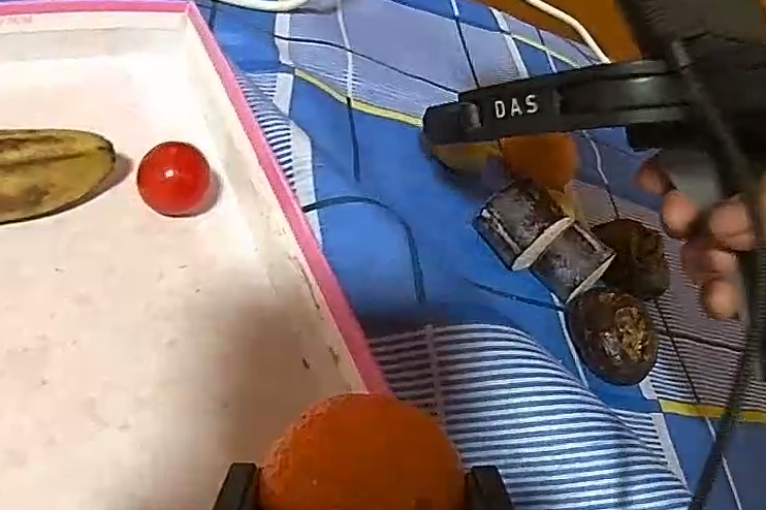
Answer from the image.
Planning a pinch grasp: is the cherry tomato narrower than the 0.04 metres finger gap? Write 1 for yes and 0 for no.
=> 1
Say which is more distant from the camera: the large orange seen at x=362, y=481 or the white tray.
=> The white tray.
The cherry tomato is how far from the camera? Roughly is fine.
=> 0.20 metres.
